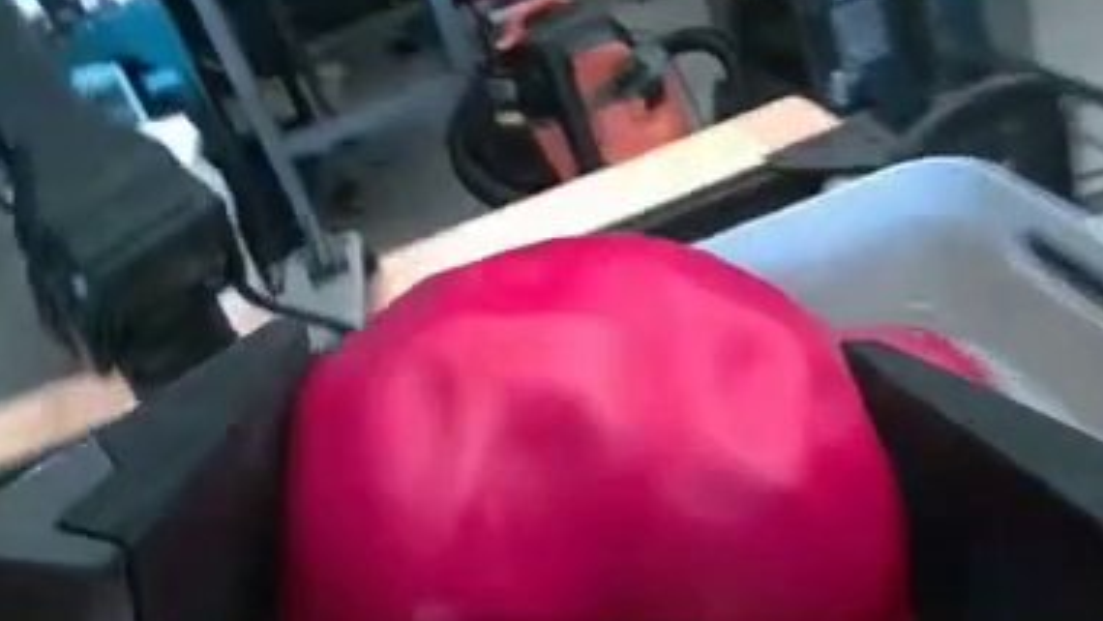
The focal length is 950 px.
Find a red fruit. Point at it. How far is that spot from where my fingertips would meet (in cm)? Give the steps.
Where the fingertips would meet: pixel (603, 368), depth ≈ 10.9 cm
Red fruit: pixel (593, 477), depth ≈ 7.7 cm
Forward = object depth - fingertip depth = 7.7 - 10.9 = -3.2 cm
Right of the fingertips ≈ -0.4 cm
Down from the fingertips ≈ 0.4 cm
Distance = √(forward² + right² + down²) = √((-3.2)² + (-0.4)² + 0.4²) = 3.2 cm
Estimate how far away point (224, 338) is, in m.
0.47
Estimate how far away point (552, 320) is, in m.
0.09
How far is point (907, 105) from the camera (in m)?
2.03
